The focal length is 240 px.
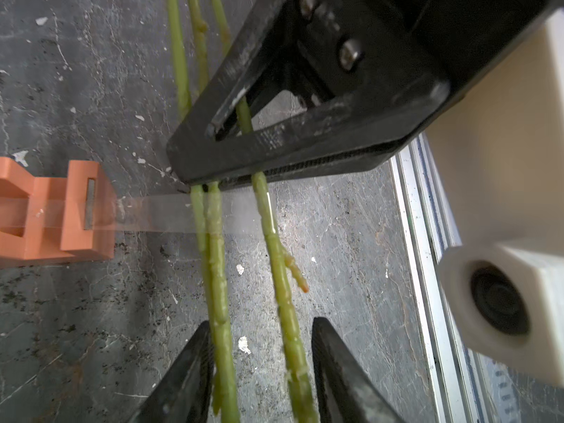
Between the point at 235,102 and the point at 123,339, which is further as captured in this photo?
the point at 123,339

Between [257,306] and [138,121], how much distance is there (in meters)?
0.172

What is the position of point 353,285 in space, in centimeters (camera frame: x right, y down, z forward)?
(6.8, 6.7, 24.0)

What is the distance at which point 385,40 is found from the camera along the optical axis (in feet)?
0.200

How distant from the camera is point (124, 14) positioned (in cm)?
19.9

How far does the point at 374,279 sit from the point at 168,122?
0.798 ft

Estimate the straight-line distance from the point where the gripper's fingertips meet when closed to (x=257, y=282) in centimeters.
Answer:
10.2

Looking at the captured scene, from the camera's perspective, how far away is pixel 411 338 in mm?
258

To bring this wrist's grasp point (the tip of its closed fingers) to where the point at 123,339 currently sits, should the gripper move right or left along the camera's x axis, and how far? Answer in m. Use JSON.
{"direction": "left", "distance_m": 0.096}

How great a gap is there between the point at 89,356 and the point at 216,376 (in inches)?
4.88

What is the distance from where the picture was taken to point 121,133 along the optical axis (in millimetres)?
176

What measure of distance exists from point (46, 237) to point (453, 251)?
185 mm

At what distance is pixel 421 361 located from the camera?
255 millimetres

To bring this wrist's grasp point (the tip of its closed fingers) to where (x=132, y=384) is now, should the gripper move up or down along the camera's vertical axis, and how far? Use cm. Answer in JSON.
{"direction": "down", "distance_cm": 5.5}

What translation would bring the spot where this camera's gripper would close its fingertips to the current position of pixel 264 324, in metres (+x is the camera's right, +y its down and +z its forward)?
(-0.008, 0.037, 0.095)

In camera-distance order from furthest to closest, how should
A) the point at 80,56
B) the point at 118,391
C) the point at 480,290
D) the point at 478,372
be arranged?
the point at 478,372, the point at 80,56, the point at 118,391, the point at 480,290

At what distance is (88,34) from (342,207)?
10.82 inches

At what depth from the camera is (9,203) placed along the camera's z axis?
0.362 ft

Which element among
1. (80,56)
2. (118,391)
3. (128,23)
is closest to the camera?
(118,391)

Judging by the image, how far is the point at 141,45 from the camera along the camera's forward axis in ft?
0.656

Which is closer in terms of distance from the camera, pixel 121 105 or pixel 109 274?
pixel 109 274

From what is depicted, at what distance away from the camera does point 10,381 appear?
0.400ft

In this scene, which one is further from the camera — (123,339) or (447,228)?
(447,228)

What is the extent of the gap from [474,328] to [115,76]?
26.5 cm

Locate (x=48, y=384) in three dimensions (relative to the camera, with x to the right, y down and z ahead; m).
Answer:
(-0.134, 0.093, 0.129)

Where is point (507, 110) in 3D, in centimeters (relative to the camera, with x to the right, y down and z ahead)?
(6.4, -2.7, 7.2)

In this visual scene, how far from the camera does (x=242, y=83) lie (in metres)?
0.078
